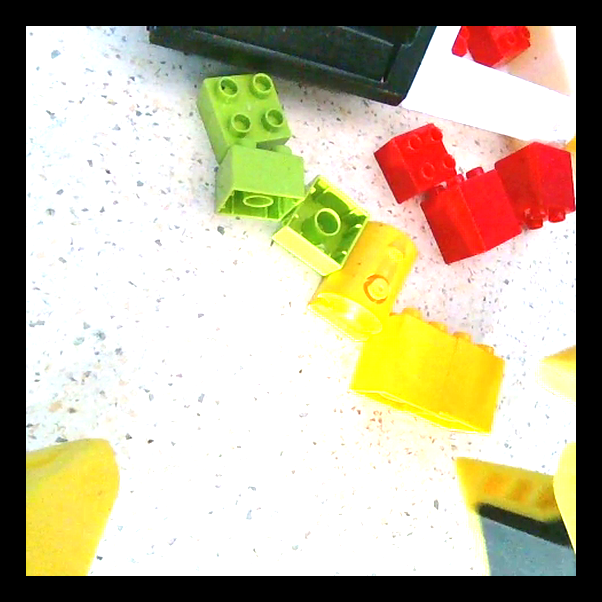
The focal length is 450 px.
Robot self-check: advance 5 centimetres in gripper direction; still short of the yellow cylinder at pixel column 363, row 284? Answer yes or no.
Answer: Yes.
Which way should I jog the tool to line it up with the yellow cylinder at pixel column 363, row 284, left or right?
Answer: Right.
